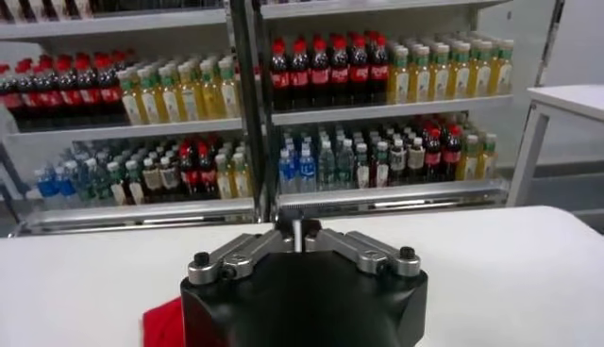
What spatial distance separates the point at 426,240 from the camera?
36.1 cm

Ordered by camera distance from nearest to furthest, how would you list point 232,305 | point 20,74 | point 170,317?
point 232,305
point 170,317
point 20,74

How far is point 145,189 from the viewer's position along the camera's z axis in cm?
126.7

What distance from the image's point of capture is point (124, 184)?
1.256 metres

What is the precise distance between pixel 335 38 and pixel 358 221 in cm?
96.9

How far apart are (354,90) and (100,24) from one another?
0.869 m

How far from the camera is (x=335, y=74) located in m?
1.106

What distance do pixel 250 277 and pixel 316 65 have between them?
1031 millimetres

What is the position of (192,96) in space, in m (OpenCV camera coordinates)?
(-0.408, -0.290, 1.122)

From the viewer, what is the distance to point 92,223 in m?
1.222

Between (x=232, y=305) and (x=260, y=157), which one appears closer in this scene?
(x=232, y=305)

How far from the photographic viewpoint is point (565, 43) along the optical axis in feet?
5.308

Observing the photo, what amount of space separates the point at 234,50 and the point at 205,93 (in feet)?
0.775

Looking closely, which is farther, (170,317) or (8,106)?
(8,106)

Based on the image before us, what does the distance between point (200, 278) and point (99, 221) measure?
1302mm

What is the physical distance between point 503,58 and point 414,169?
1.607 ft

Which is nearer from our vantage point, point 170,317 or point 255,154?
point 170,317

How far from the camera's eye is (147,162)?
1.215m

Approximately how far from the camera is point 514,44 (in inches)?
43.40

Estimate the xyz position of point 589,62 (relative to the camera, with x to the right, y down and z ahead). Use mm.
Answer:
(1516, -611, 1661)

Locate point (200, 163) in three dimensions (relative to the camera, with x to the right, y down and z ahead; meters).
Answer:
(-0.408, -0.053, 1.216)

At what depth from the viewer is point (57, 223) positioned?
1216mm

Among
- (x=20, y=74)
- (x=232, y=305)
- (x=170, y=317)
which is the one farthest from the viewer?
(x=20, y=74)
